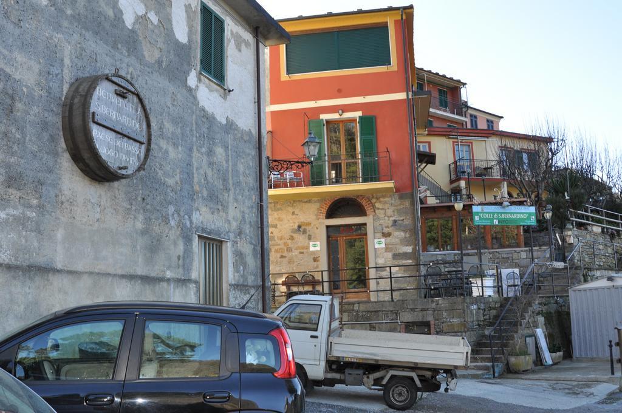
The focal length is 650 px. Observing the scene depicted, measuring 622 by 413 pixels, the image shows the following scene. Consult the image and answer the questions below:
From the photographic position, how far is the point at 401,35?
20.9 m

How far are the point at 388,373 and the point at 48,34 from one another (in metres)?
6.93

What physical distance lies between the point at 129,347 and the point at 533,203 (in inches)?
1087

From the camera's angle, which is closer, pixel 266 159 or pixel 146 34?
pixel 146 34

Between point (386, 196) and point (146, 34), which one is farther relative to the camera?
point (386, 196)

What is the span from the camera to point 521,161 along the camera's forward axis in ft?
125

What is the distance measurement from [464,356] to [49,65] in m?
7.16

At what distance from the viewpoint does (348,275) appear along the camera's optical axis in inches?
818

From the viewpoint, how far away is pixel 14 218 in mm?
6840

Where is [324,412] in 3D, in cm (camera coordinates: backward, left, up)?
(-920, -19, -293)

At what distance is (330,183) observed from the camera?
819 inches

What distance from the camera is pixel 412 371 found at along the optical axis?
10297 mm

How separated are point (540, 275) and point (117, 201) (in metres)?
17.2

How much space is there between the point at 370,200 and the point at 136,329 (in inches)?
632

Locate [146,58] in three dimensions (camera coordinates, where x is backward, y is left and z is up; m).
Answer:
(-9.45, 2.40, 2.17)

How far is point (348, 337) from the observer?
10719 millimetres

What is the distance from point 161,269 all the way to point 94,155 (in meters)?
2.25

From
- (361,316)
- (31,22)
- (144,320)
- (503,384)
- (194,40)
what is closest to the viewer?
(144,320)

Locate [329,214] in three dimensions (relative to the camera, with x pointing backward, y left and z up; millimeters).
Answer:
(-21281, -608, -249)

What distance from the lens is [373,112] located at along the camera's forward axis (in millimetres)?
20875

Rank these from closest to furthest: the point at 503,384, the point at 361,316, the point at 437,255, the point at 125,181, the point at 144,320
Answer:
the point at 144,320 < the point at 125,181 < the point at 503,384 < the point at 361,316 < the point at 437,255

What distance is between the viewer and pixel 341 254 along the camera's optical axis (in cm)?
2092

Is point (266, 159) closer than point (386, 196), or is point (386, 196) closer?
point (266, 159)
